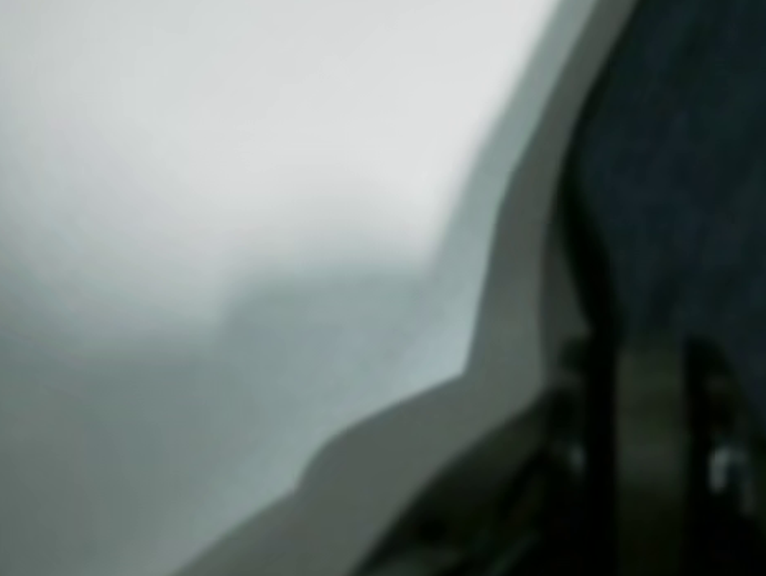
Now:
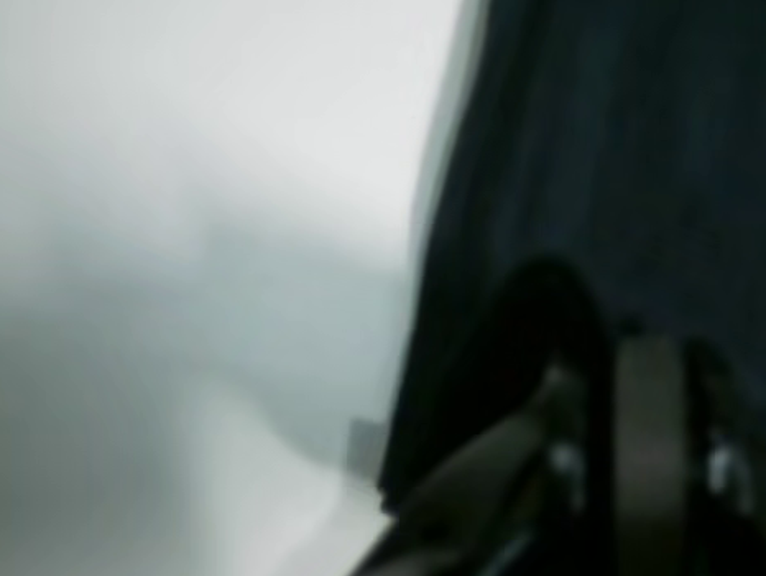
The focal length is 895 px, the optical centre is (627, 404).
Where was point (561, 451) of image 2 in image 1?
on the gripper
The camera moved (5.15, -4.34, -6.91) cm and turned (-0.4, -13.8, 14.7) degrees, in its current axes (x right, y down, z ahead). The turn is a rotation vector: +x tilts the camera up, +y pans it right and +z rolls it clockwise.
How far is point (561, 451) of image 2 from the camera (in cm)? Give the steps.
In image 1: it moves with the camera, so can't triangulate
Depth ≈ 9.5 cm
